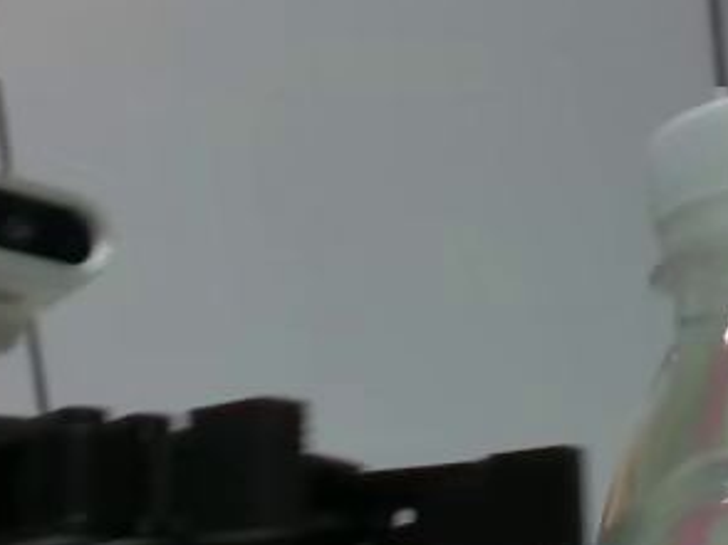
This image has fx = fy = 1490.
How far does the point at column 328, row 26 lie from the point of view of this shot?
31.4 in
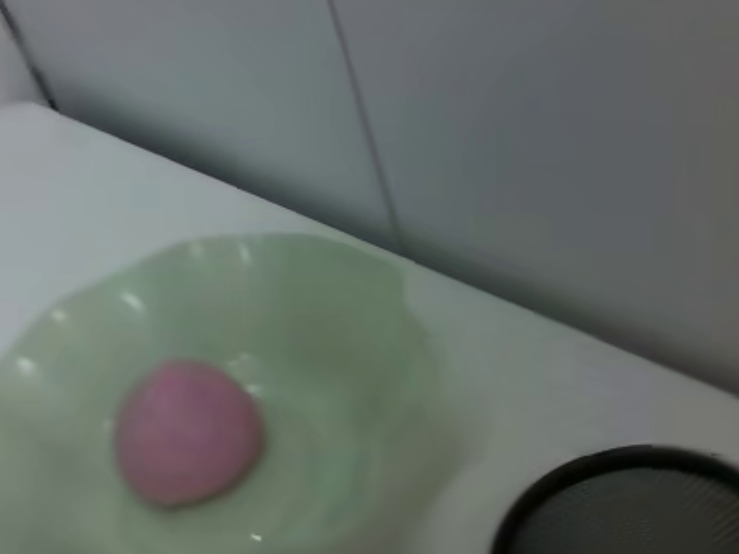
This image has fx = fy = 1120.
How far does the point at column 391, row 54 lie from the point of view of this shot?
20.0 in
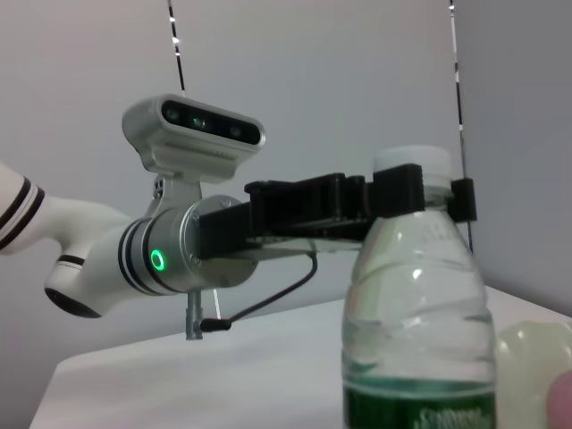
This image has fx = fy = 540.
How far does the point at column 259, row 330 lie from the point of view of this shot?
28.2 in
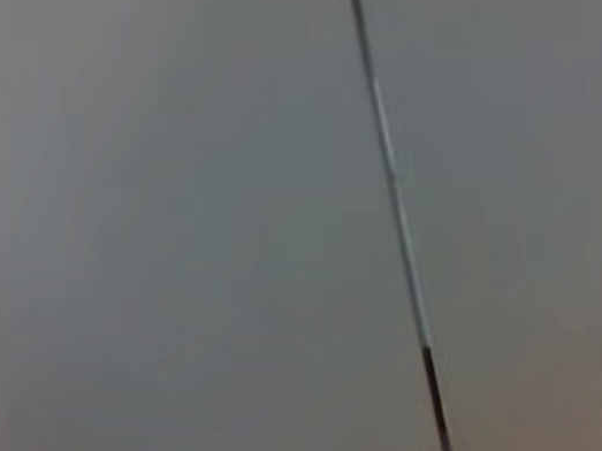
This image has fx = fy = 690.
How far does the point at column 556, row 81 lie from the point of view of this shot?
17.1 in
